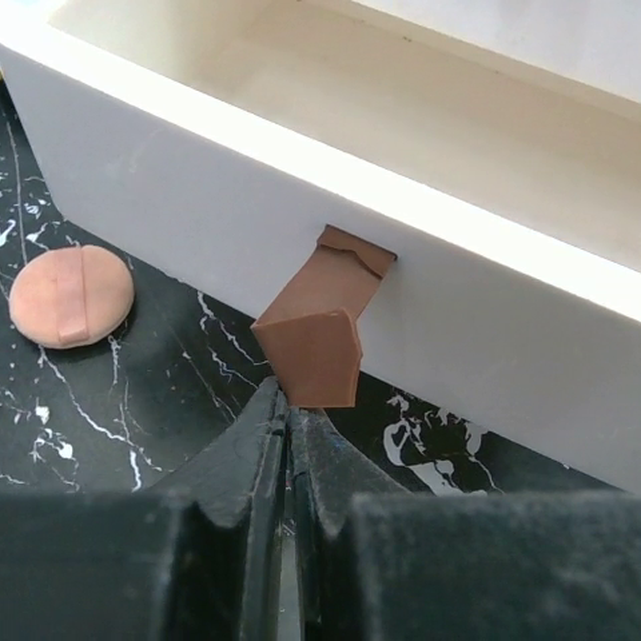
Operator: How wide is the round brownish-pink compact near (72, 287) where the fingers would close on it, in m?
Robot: Approx. 0.058 meters.
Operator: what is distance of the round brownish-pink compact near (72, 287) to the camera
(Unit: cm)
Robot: Approx. 28.2 centimeters.
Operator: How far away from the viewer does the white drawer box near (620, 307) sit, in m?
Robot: Approx. 0.128 meters.
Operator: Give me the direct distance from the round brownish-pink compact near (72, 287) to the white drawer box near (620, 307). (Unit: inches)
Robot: Approx. 9.4 inches.
